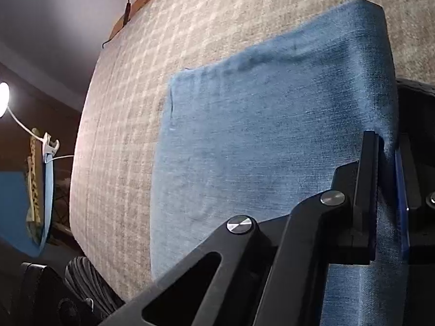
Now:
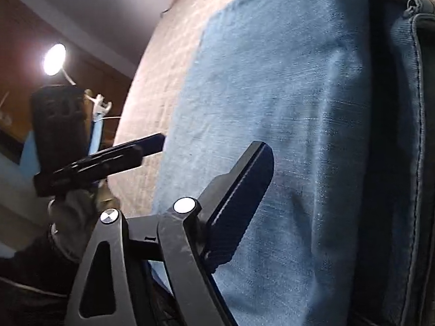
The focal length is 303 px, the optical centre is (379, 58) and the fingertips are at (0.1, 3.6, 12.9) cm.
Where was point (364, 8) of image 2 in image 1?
[396, 105]
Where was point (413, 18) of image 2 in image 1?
out of view
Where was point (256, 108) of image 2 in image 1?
[283, 201]
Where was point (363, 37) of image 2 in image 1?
[401, 138]
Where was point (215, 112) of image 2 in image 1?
[217, 196]
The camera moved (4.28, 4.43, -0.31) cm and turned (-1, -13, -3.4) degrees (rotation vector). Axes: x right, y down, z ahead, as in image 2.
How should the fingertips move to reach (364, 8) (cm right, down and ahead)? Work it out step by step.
In image 1: (396, 105)
Lens distortion: small
Corrected for the turn = (396, 105) rotated by (1, 13, 3.4) degrees = (464, 104)
Parallax in x = 464 - 364 = 100 px
Pixels from centre = 464 - 379 = 85 px
Depth = (focal length * move right - pixels from centre * move ahead) / parallax = (303 * 4.28 - 85 * (-0.31)) / 100 = (1296.84 - (-26.35)) / 100 = 1323.19 / 100 = 13.2 cm
Right of the camera = (x - centre x) * depth / focal length = (364 - 379) * 13.2 / 303 = -0.7 cm
Down from the camera = (y - centre y) * depth / focal length = (8 - 58) * 13.2 / 303 = -2.2 cm
From the fingertips = (right, down, depth) - fingertips = (-0.7, -2.2, 13.2) - (0.1, 3.6, 12.9) = (-0.8, -5.8, 0.3) cm
Would closing now pinch that exact spot? no
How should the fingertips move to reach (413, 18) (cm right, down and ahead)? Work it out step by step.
In image 1: out of view, so can't triangulate
Depth by eye: about 11.7 cm
Right of the camera = (x - centre x) * depth / focal length = (413 - 379) * 11.7 / 303 = 1.3 cm
Down from the camera = (y - centre y) * depth / focal length = (18 - 58) * 11.7 / 303 = -1.5 cm
From the fingertips = (right, down, depth) - fingertips = (1.3, -1.5, 11.7) - (0.1, 3.6, 12.9) = (1.2, -5.1, -1.2) cm
Would closing now pinch that exact spot? no
